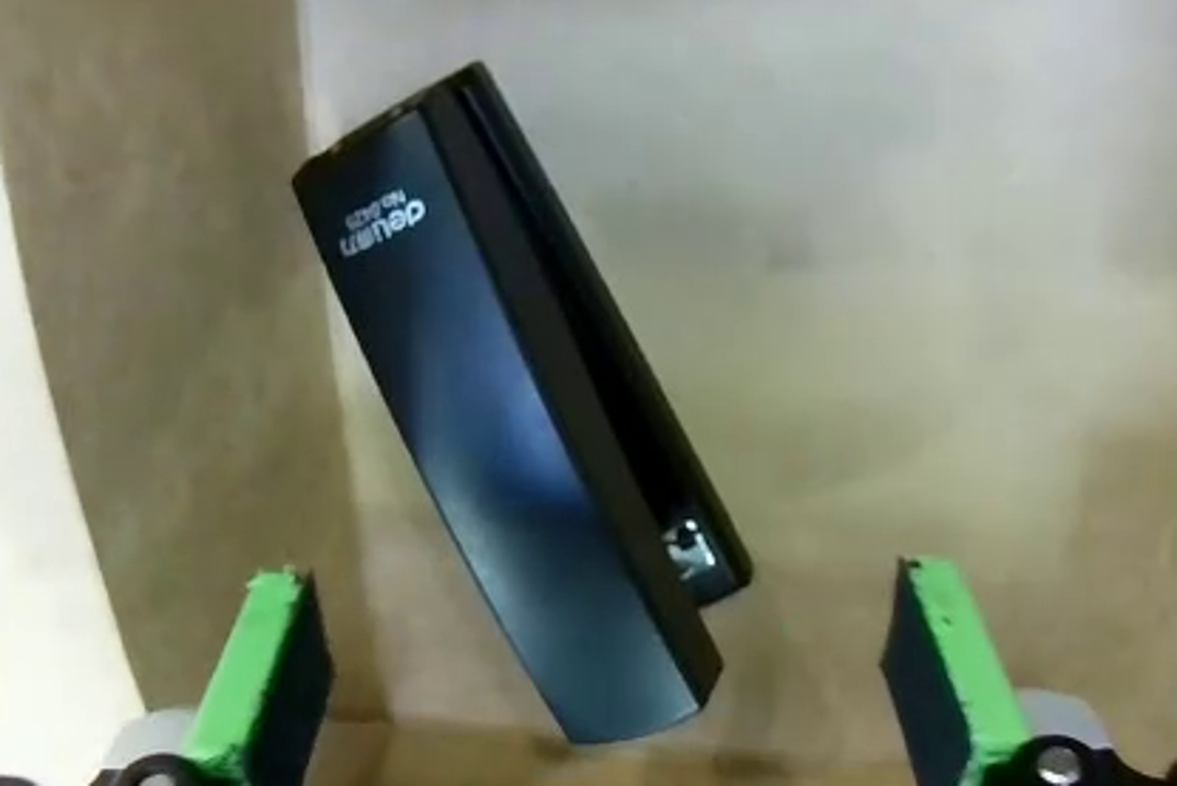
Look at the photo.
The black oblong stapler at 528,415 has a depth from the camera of 16.6 centimeters.
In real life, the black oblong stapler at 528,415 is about 11.5 centimeters long.
